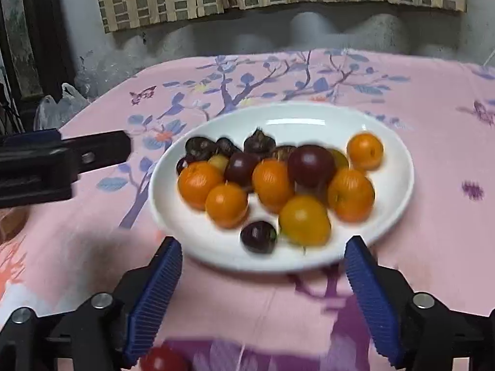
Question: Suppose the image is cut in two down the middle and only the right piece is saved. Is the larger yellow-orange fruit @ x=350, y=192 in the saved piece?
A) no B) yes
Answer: B) yes

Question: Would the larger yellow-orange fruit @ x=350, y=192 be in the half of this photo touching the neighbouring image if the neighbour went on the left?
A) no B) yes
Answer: A) no

